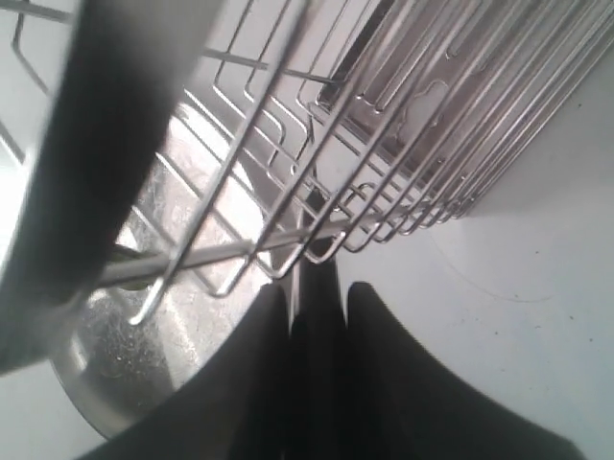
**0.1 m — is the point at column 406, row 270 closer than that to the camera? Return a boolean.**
false

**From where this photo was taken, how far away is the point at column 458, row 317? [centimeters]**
It's roughly 24.4 cm from the lens.

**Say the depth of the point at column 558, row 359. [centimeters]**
22.0 cm.

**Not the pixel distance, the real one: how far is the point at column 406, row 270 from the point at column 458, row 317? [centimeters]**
Around 3.6 cm.

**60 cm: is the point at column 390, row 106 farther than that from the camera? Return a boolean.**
false

